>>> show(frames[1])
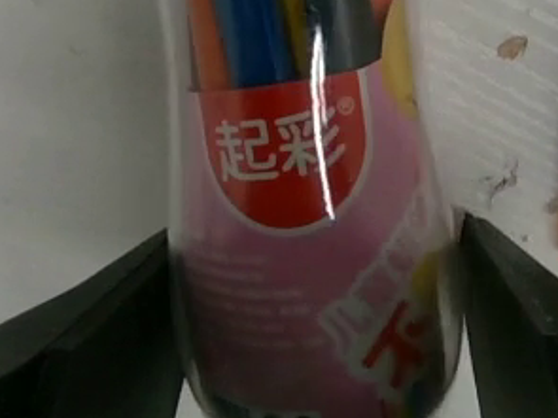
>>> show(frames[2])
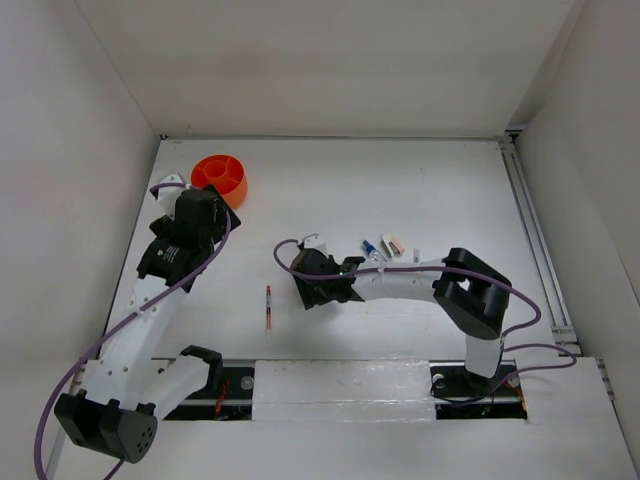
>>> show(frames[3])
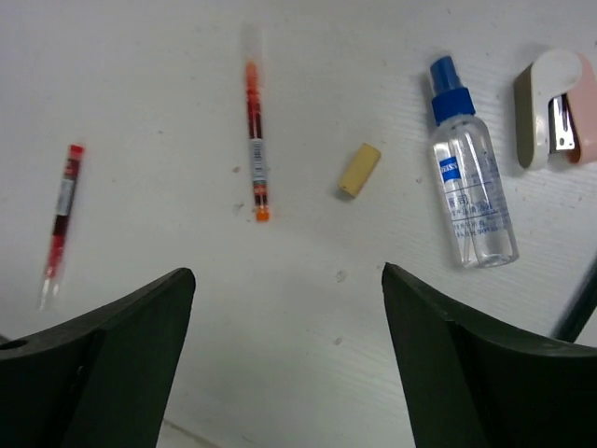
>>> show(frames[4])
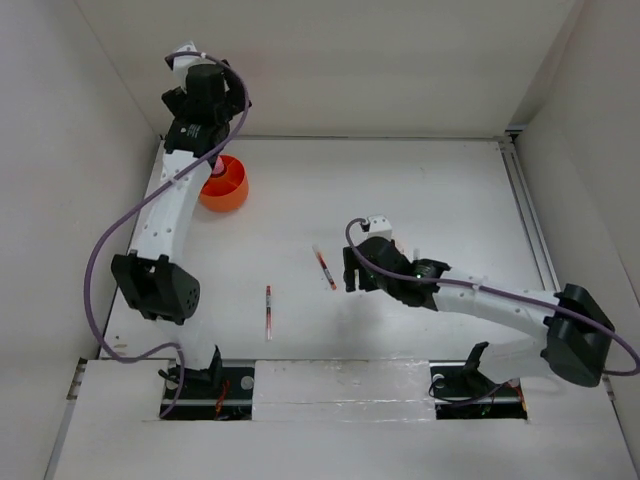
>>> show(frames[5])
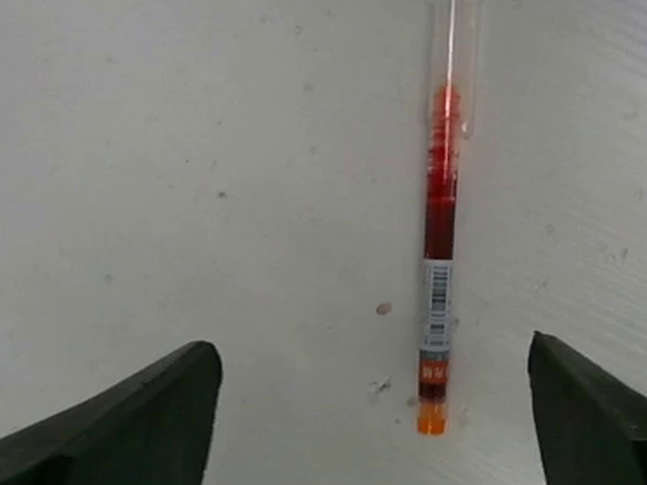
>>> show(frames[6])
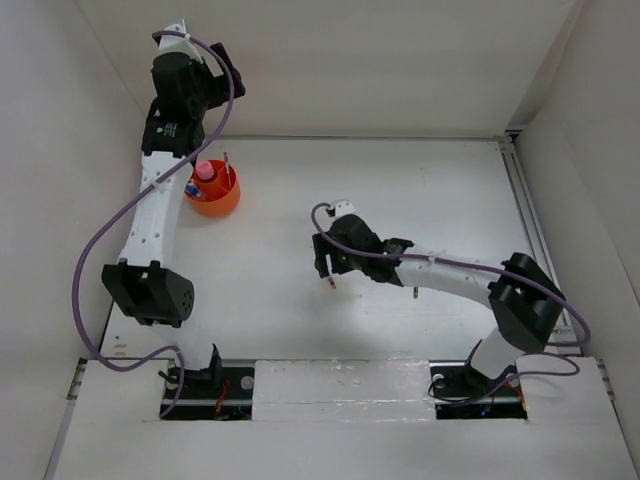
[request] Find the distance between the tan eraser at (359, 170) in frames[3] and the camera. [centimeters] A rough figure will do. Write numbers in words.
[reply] Twenty-three centimetres
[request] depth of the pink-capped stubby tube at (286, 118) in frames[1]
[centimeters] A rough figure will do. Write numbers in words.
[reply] Eleven centimetres
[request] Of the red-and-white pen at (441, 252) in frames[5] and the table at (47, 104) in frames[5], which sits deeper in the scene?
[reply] The table
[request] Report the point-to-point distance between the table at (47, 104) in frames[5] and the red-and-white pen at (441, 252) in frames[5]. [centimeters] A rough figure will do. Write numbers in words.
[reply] Sixteen centimetres
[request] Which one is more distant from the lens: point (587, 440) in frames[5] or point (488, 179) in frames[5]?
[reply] Point (488, 179) in frames[5]
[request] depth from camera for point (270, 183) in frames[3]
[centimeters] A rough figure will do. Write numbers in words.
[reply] Twenty-seven centimetres
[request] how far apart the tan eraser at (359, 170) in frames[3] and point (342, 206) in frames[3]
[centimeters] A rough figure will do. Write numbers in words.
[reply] Three centimetres
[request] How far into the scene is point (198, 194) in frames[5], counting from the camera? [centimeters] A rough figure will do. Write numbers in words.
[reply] Twenty-five centimetres
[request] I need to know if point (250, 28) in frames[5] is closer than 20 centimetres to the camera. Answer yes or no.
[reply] No
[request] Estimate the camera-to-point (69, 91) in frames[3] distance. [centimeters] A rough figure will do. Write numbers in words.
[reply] Thirty centimetres
